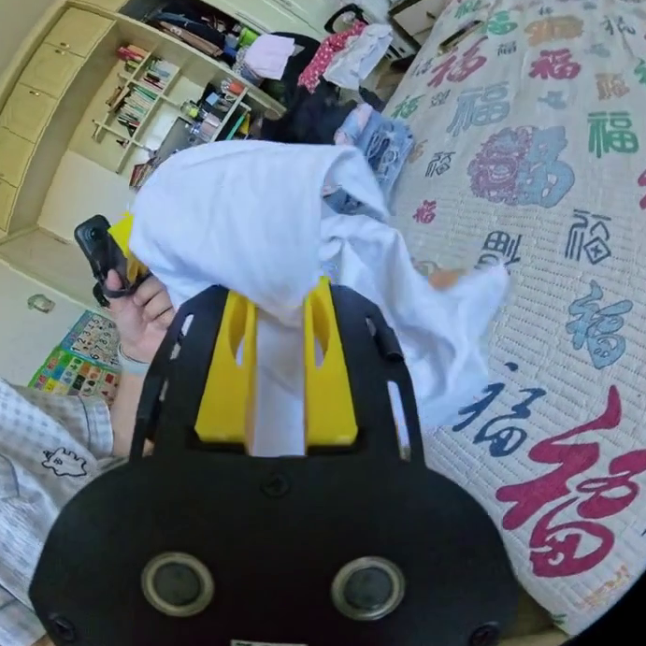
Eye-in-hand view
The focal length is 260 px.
From where the picture was taken, the point at column 435, row 264 is about 0.345 metres away.
From where the picture was taken, the point at column 94, row 172 is about 1.419 metres away.
From where the picture was taken, the point at column 458, row 74 is about 0.385 metres away.
From where the picture was taken, the point at column 400, row 101 is about 0.536 metres away.
From where the picture was taken, the point at column 267, row 99 is about 1.392 metres away.
From where the picture was taken, the point at column 321, row 63 is about 0.938 metres away.
The depth of the point at column 294, row 74 is 0.992 metres.
